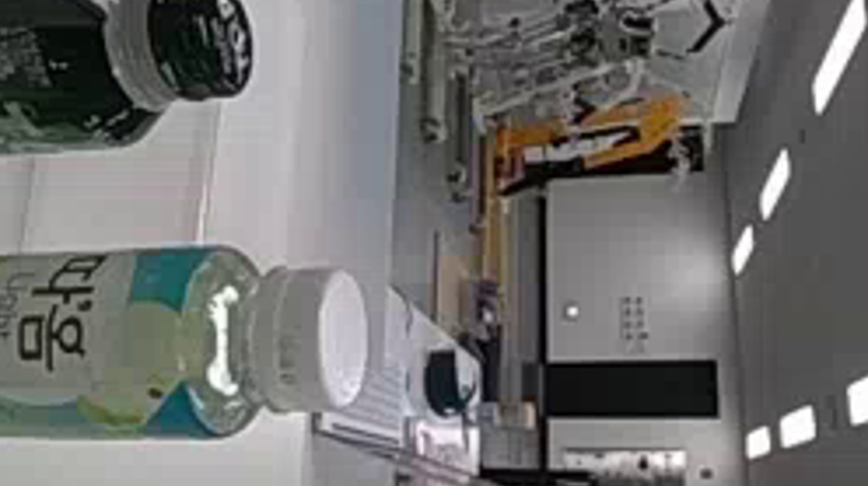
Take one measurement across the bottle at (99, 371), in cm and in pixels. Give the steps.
Physical size ≈ 5.0 cm
Edges: (99, 253), (99, 435)
Size in pixels = 435 - 253 = 182 px
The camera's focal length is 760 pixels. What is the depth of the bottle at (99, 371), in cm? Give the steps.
Distance from the camera = focal length · physical size / size in pixels = 760 · 5.0 / 182 = 20.9 cm
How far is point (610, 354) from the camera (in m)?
8.373
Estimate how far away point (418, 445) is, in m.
1.324
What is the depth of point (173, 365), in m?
0.196
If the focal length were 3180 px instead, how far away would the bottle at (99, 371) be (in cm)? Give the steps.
Distance from the camera = focal length · physical size / size in pixels = 3180 · 5.0 / 182 = 87.4 cm
